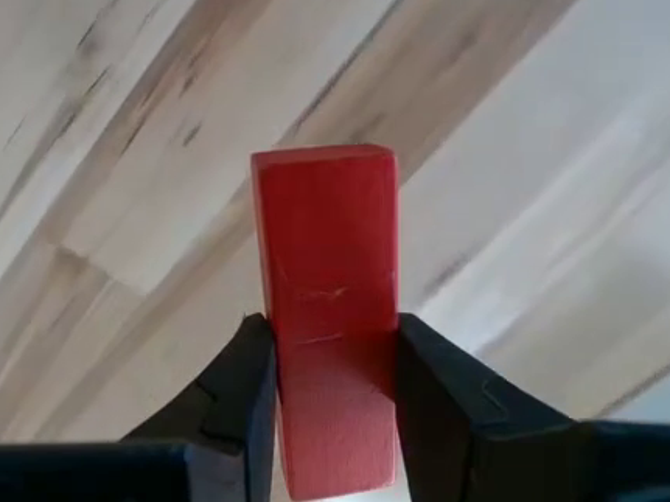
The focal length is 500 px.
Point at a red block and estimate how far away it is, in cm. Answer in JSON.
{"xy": [324, 187], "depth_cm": 8.6}
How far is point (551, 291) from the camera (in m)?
0.206
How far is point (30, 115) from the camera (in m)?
0.148
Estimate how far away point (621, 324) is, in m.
0.220
